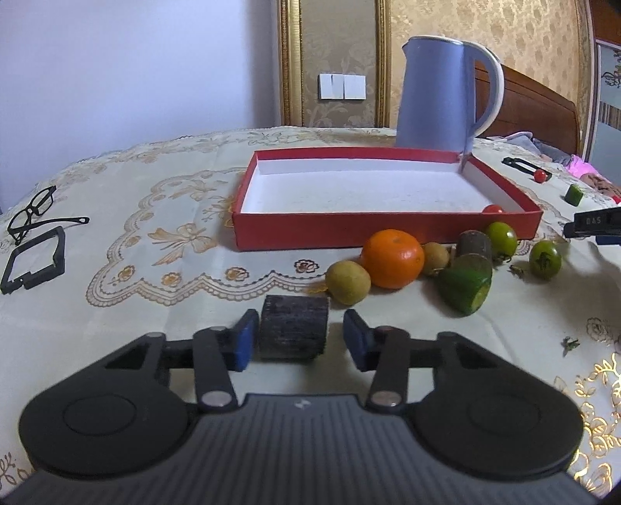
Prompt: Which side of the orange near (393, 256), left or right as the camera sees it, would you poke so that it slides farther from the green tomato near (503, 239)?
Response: Right

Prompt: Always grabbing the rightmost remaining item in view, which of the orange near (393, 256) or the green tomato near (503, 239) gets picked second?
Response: The orange

